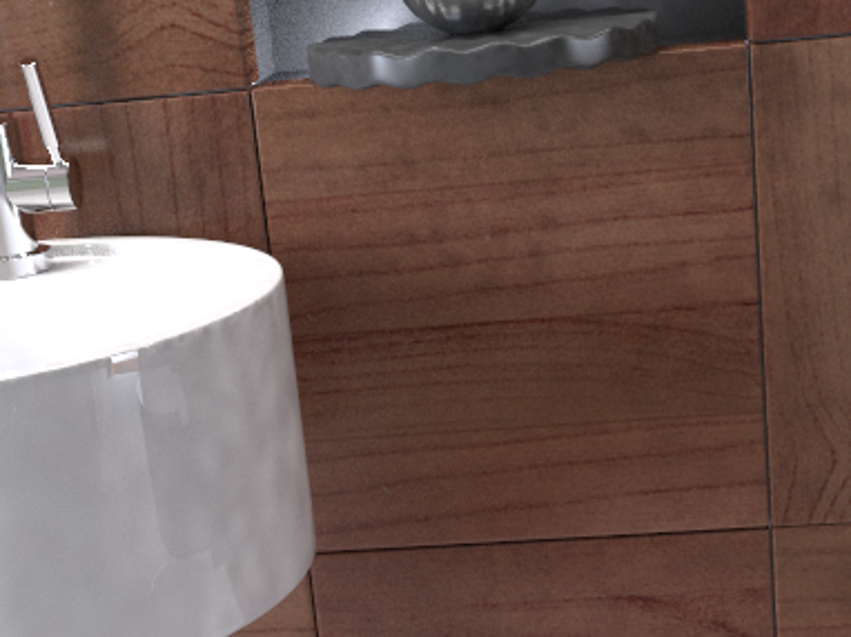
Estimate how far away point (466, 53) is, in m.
1.232
